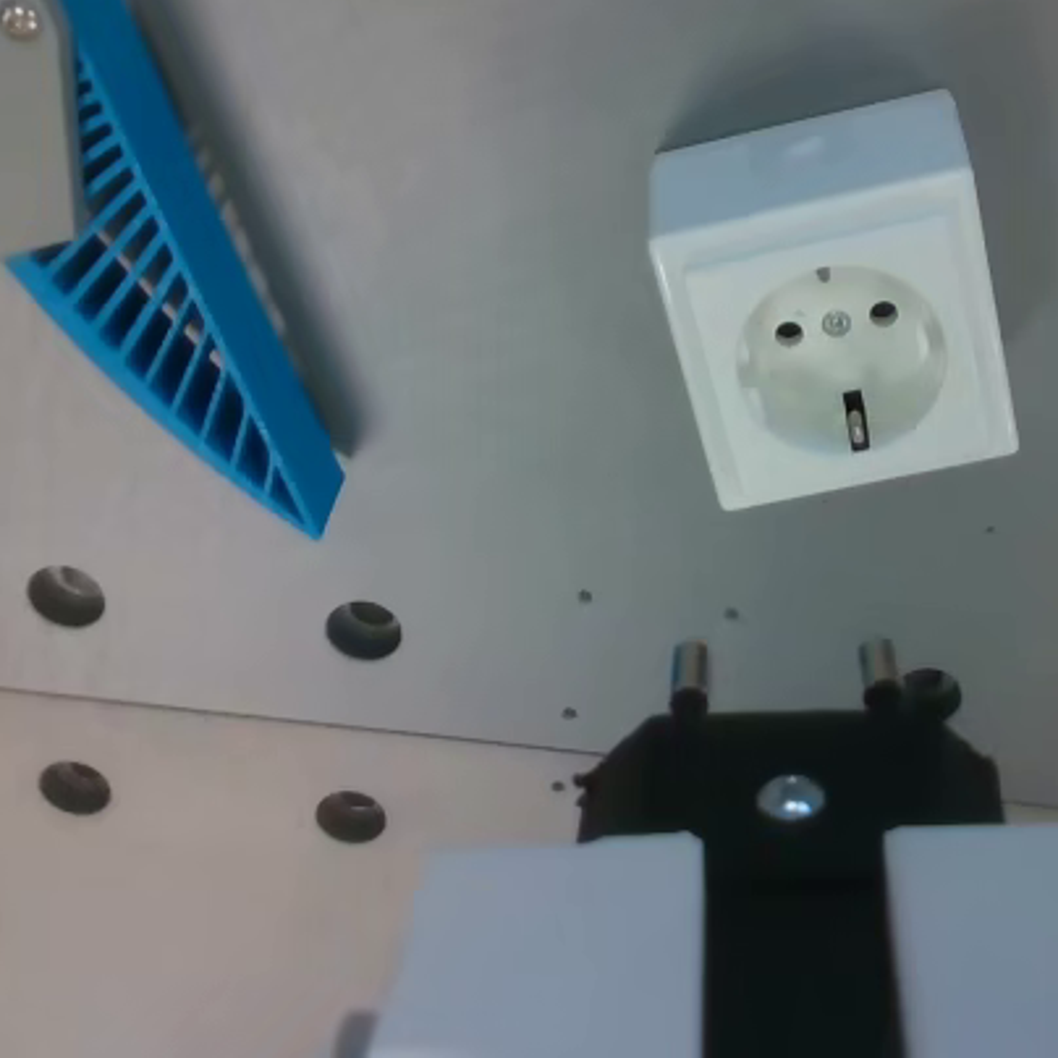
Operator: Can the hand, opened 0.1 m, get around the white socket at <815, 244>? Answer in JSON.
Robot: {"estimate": true}
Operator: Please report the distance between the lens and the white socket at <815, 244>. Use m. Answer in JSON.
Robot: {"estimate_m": 0.287}
